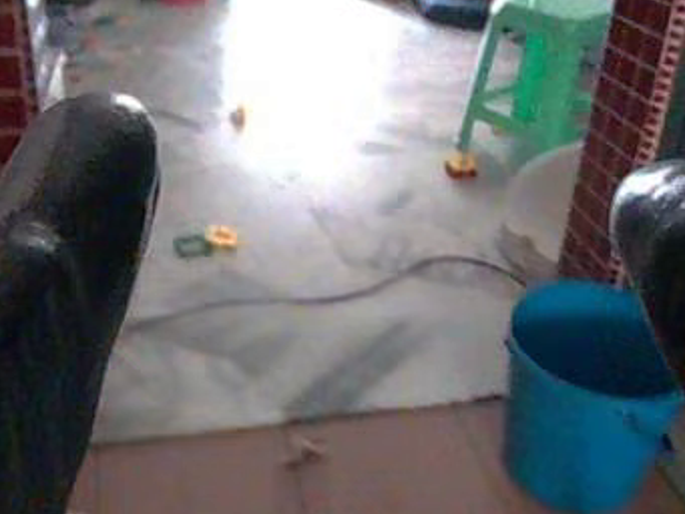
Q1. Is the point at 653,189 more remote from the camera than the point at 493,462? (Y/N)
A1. N.

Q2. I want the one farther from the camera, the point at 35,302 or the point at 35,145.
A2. The point at 35,145.

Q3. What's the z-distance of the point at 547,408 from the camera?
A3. 1.097 m.

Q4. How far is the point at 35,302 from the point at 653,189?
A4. 0.072 m.

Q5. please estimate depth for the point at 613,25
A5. 1.279 m.

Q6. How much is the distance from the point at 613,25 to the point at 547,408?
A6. 0.621 m.

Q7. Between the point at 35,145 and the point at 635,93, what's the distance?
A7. 1.265 m.

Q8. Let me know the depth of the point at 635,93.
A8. 1.232 m.

